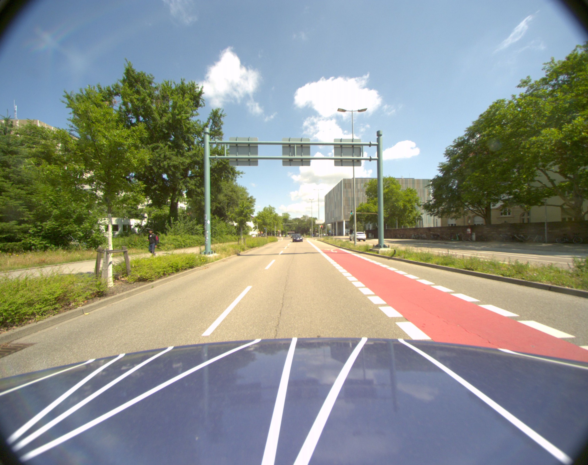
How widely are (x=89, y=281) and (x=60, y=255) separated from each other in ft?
26.1

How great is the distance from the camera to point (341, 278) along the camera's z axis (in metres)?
7.28

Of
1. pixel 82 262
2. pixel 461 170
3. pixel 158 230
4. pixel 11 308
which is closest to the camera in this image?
pixel 11 308

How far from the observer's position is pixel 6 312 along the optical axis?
3368 millimetres

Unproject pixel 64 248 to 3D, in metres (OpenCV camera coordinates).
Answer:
(-14.33, 0.82, 12.84)

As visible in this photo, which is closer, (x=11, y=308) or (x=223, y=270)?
(x=11, y=308)

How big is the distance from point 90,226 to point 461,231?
137ft

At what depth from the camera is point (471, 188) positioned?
22362 millimetres

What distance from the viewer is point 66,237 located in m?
12.6

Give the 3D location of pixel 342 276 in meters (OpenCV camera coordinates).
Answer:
(1.75, 1.53, 7.62)

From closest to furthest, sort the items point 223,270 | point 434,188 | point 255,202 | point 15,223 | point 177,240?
point 223,270 → point 15,223 → point 177,240 → point 434,188 → point 255,202

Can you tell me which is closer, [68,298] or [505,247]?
[68,298]

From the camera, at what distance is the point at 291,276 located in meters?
7.86

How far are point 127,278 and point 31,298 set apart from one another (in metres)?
2.18

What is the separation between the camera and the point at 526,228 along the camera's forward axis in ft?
76.7

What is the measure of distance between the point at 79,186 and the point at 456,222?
5988cm

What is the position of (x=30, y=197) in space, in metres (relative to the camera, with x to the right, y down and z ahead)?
(-16.21, -2.26, 12.63)

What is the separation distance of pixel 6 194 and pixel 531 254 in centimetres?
3395

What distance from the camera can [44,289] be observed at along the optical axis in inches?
170

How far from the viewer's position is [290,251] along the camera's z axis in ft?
60.2

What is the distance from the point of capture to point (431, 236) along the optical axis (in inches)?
1412

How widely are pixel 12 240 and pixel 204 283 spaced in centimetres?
1325

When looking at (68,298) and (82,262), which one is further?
(82,262)
